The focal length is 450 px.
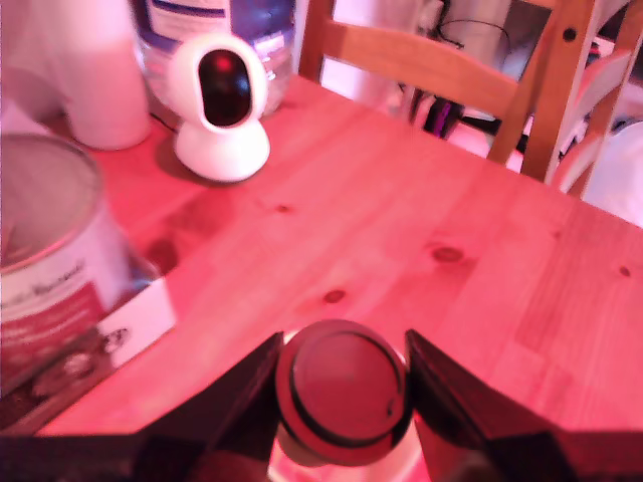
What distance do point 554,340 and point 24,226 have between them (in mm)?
337

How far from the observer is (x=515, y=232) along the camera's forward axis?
1.337ft

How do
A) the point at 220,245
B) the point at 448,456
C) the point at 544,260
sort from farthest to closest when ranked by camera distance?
the point at 544,260 → the point at 220,245 → the point at 448,456

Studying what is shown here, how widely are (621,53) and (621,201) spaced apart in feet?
2.507

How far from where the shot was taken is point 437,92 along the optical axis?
61.1 centimetres

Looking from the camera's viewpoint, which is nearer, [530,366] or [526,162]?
[530,366]

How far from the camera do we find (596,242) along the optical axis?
40.9 centimetres

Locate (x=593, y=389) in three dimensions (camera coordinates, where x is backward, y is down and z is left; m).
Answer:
(-0.310, 0.098, -0.183)

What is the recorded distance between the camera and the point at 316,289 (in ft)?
1.122

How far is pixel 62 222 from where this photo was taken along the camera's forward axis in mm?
207

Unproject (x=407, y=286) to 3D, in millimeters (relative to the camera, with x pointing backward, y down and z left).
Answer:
(-353, 33, -65)

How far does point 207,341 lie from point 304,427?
8.61 inches

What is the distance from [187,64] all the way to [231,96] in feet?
0.129

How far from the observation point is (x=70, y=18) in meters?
0.337

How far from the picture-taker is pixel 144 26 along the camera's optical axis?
0.398m

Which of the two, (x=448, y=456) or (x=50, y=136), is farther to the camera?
(x=50, y=136)

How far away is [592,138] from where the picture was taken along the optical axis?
71.2 cm

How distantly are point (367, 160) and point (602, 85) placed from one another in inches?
14.90

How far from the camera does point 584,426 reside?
11.47 inches

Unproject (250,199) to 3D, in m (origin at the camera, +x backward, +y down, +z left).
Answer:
(-0.401, -0.040, 0.066)

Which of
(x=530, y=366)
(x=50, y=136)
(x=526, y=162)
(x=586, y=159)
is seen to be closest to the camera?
(x=50, y=136)

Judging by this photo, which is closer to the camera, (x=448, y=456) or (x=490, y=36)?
(x=448, y=456)

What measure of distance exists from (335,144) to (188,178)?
153mm
